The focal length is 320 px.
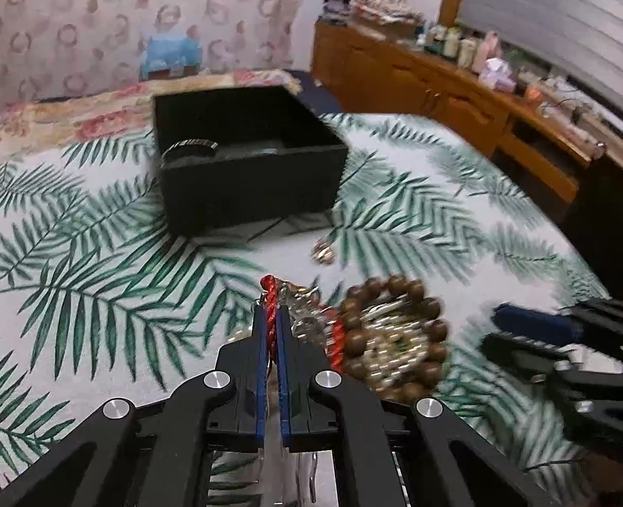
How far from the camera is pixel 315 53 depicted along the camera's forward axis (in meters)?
1.990

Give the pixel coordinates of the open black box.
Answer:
(241, 151)

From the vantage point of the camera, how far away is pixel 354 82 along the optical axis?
5.700 ft

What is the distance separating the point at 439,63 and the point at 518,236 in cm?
134.6

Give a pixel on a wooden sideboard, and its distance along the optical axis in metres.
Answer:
(456, 98), 1.186 metres

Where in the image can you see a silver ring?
[191,147]

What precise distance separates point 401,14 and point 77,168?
1.775 m

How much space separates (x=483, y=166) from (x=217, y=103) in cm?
33.0

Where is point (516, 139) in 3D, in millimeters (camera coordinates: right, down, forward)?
(797, -410, 999)

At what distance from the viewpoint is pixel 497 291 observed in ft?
0.734

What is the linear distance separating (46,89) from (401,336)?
7.326 feet

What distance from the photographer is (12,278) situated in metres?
0.150

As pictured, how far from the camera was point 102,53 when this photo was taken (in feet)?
4.418

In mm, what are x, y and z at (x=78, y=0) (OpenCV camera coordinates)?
(-1260, -1421, 1027)

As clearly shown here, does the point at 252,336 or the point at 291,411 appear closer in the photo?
the point at 291,411

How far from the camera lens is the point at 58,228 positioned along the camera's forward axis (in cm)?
18.8

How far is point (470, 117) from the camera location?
1.148m

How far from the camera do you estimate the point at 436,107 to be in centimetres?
128.8

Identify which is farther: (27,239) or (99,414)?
(27,239)

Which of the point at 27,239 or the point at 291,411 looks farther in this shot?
the point at 27,239

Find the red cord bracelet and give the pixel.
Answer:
(271,298)
